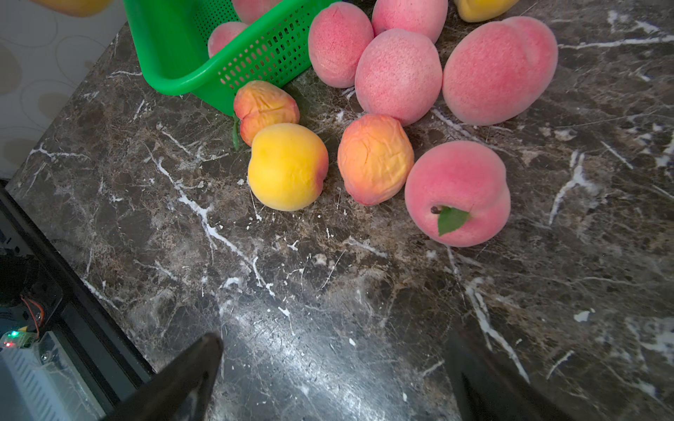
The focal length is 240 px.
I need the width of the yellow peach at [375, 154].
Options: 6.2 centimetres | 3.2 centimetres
6.2 centimetres
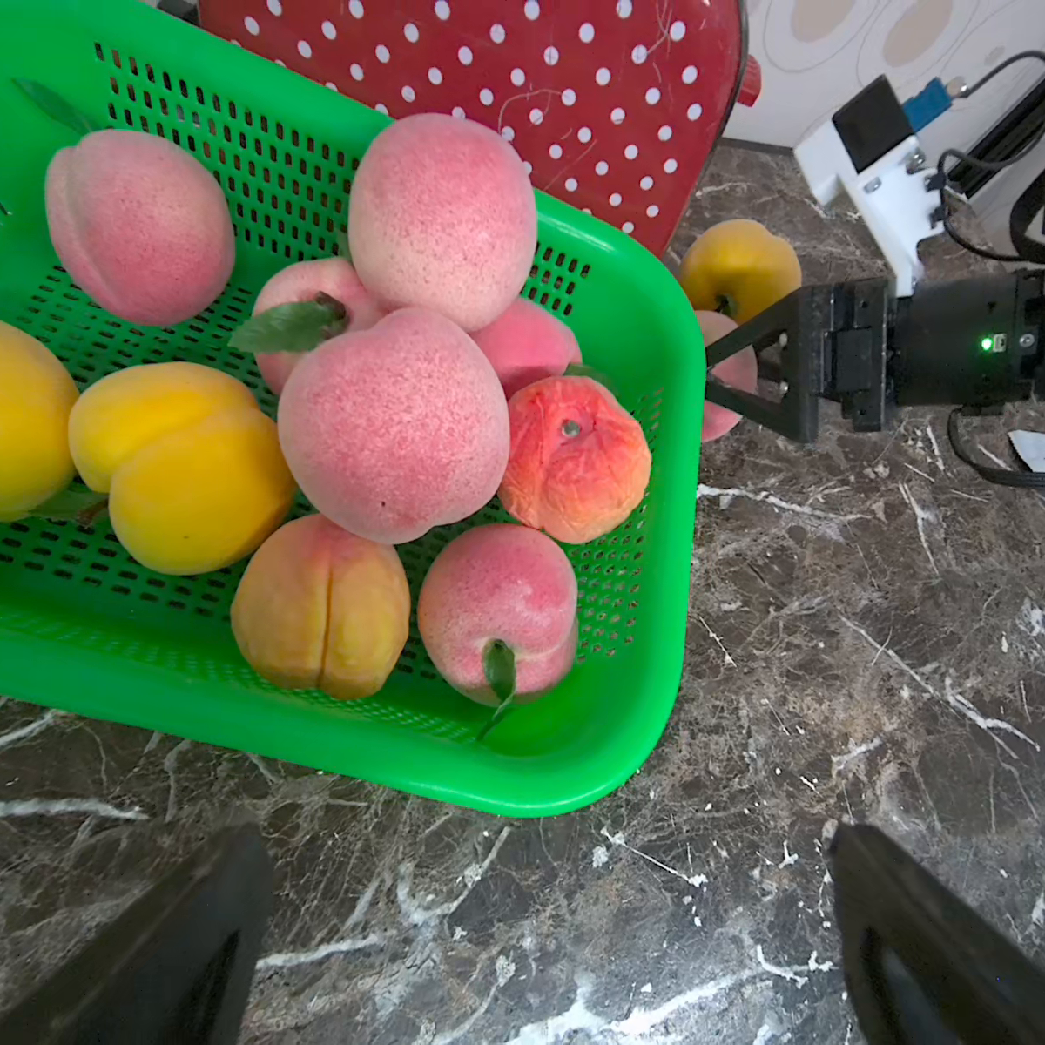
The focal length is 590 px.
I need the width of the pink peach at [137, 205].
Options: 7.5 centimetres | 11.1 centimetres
7.5 centimetres
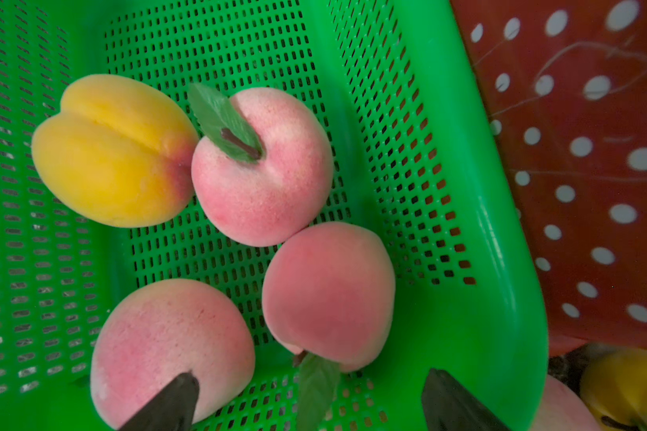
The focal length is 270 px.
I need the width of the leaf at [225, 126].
1.9 centimetres
